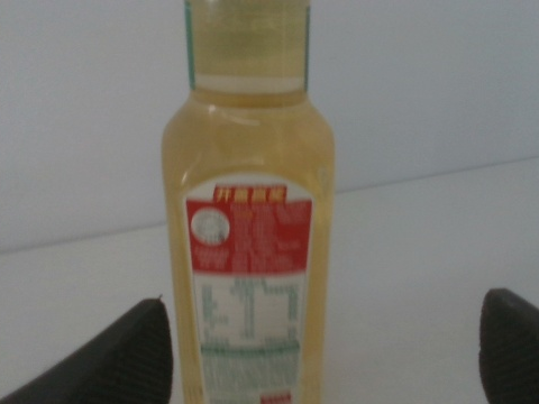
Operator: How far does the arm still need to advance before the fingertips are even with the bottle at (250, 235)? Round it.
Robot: Estimated 6 cm.
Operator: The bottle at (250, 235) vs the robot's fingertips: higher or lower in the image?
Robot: The bottle at (250, 235) is higher in the image.
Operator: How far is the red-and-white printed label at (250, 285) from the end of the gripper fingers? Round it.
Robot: Something like 7 cm.
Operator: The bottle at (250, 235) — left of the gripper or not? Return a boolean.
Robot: true
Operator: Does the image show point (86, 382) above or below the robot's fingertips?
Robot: In the image, point (86, 382) is below the robot's fingertips.
